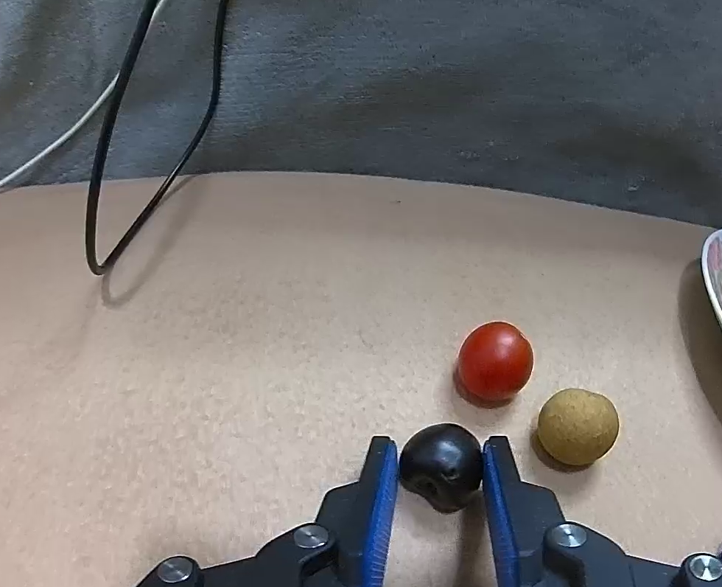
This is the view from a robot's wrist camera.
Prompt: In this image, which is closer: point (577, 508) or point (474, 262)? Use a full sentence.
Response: Of point (474, 262) and point (577, 508), the one nearer the lens is point (577, 508).

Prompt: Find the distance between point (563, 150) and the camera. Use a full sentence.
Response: Point (563, 150) lies at roughly 8.4 inches from the camera.

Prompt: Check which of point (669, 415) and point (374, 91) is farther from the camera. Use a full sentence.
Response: Of point (669, 415) and point (374, 91), the one with the larger depth is point (374, 91).

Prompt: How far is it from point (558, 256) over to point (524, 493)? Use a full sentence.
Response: Point (524, 493) lies at a distance from point (558, 256) of about 5.5 inches.

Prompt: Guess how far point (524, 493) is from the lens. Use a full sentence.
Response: The range from the camera to point (524, 493) is 3.4 inches.

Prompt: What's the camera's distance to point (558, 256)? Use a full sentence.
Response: Point (558, 256) is at a depth of 7.8 inches.

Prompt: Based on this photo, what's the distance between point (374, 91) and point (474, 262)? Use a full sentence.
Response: The direct distance between point (374, 91) and point (474, 262) works out to 3.5 inches.

